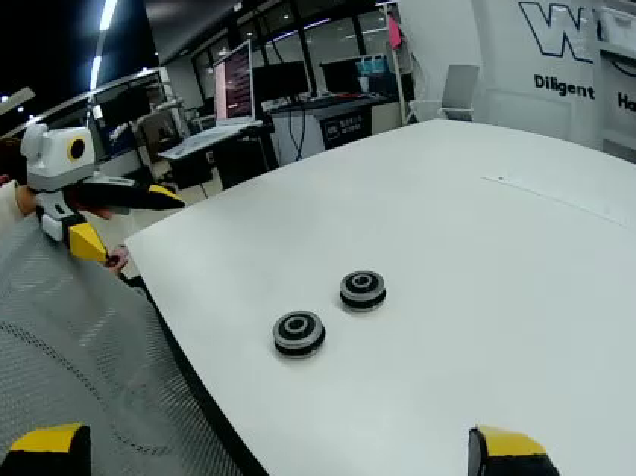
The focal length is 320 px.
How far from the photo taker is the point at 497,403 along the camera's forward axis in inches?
6.74

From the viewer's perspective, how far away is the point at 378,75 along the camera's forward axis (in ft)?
8.393

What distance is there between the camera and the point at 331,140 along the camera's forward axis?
2.350 m

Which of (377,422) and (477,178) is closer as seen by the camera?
(377,422)

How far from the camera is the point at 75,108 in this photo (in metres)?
3.673

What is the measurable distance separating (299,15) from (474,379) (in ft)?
15.314

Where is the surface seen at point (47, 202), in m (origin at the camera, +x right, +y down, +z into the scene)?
(-0.272, -0.048, 0.244)

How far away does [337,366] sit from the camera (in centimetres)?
23.5

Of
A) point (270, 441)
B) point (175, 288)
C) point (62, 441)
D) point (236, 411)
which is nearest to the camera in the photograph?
point (62, 441)

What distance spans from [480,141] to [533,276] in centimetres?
60.2

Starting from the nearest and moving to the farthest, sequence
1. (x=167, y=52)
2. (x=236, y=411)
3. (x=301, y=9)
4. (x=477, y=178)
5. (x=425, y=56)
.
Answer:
(x=236, y=411) → (x=477, y=178) → (x=167, y=52) → (x=425, y=56) → (x=301, y=9)

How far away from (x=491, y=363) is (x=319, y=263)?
227 millimetres

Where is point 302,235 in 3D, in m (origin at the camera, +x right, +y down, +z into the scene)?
(-0.021, -0.003, 0.453)

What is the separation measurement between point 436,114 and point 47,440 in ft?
9.023

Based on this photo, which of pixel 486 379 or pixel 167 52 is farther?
pixel 167 52

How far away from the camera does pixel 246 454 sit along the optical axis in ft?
0.629

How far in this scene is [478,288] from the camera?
0.277 m

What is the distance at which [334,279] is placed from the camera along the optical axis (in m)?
0.342

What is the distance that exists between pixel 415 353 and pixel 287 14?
4770 millimetres

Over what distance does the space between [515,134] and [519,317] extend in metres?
0.796

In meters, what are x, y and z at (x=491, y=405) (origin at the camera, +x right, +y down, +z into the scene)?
(0.121, 0.105, 0.172)

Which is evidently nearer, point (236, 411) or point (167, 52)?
point (236, 411)

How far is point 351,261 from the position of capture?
0.368 meters
